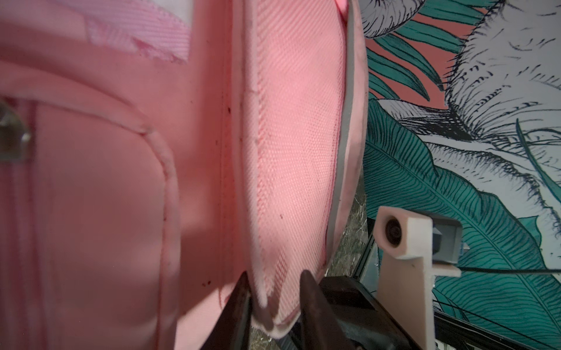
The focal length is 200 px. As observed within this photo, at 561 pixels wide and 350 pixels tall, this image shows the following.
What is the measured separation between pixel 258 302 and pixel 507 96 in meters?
0.58

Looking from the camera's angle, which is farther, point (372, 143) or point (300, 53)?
point (372, 143)

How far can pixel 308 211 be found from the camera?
4.62 inches

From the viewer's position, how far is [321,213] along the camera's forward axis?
136mm

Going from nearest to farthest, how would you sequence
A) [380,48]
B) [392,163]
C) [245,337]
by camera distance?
[245,337] → [380,48] → [392,163]

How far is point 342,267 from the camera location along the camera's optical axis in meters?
0.44

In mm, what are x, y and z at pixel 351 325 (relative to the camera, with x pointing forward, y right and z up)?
(122, 48, -91)

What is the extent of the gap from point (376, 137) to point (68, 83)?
2.002ft

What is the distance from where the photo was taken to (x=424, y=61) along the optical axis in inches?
17.29

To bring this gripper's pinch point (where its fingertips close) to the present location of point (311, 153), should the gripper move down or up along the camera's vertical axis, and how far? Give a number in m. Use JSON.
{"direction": "up", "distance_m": 0.059}

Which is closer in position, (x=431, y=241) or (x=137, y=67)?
(x=137, y=67)

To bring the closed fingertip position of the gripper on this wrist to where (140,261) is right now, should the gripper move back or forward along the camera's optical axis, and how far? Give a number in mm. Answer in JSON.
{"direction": "back", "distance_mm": 21}

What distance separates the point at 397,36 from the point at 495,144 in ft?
0.99

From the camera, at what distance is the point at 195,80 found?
73 mm

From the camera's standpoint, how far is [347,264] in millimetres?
464

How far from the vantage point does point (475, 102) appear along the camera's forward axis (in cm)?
41.1

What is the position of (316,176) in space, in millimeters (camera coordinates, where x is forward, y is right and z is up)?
(122, 26, -4)

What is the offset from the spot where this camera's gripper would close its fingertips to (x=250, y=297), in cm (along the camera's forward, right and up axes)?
(-1.0, -0.9, 0.0)

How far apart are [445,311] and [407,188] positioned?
39.8 centimetres

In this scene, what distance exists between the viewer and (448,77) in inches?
16.68

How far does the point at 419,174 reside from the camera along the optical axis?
519 millimetres

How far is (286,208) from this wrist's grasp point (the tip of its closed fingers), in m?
0.03

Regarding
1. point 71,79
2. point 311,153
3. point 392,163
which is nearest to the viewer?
point 71,79

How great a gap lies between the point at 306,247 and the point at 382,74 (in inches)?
20.68

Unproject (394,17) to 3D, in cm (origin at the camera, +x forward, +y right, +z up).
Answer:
(44.4, 27.1, 32.0)

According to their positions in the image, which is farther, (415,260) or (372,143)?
(372,143)

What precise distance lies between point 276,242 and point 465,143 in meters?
0.56
